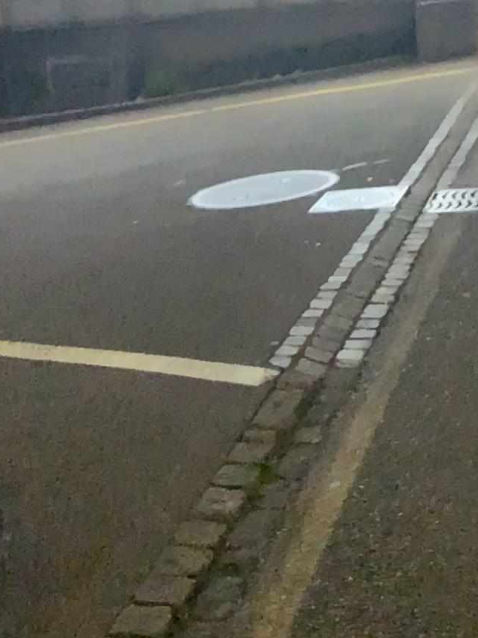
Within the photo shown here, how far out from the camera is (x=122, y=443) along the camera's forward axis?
152 inches

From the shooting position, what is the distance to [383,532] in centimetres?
315

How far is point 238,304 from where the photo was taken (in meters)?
4.97

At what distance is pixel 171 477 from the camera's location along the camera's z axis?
3.60m

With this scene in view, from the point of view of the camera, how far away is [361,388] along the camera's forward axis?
4122 millimetres

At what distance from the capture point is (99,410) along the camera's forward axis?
13.5ft
